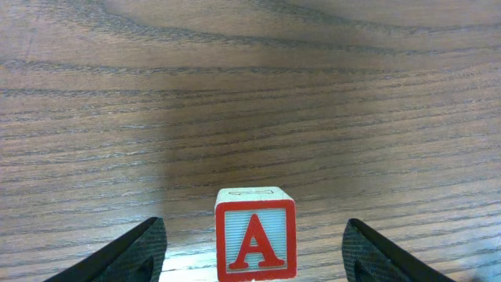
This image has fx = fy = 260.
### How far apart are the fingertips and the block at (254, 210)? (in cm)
1.0

